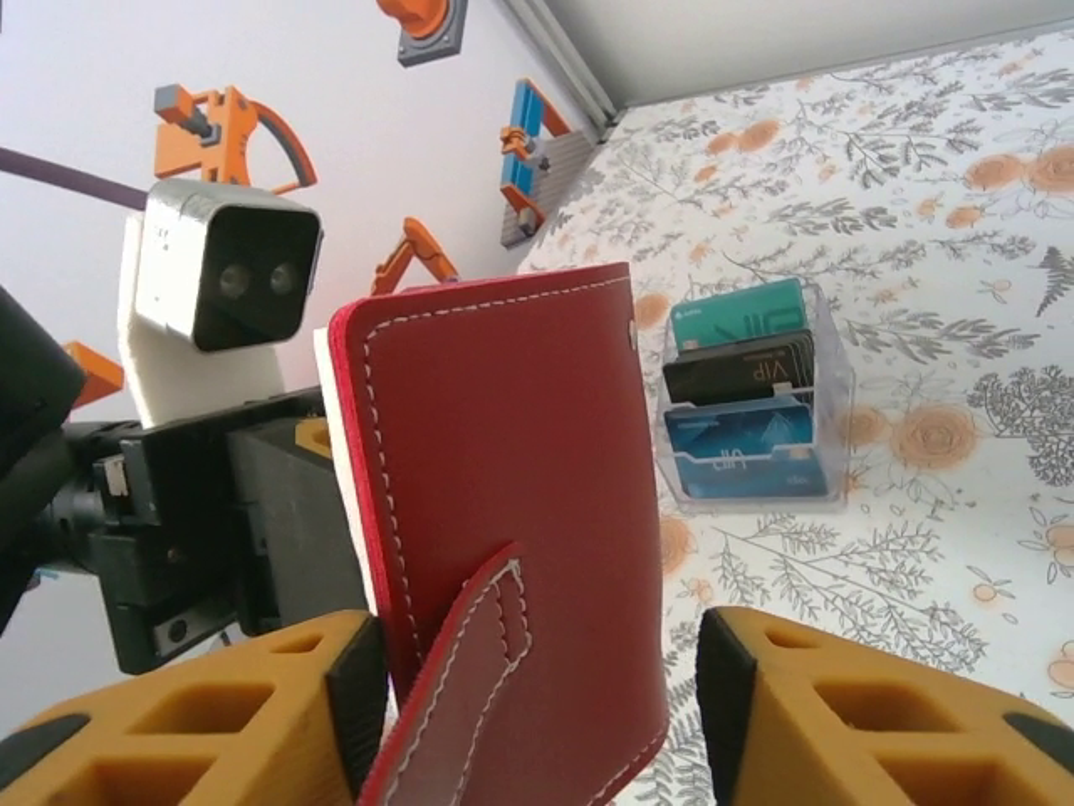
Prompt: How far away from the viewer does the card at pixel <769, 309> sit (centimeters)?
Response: 40.1 cm

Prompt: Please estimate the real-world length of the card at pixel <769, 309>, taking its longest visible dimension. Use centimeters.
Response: 8.4 cm

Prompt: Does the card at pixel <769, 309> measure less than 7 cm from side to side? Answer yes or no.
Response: Yes

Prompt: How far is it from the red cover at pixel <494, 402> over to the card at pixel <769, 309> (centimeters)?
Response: 33.6 cm

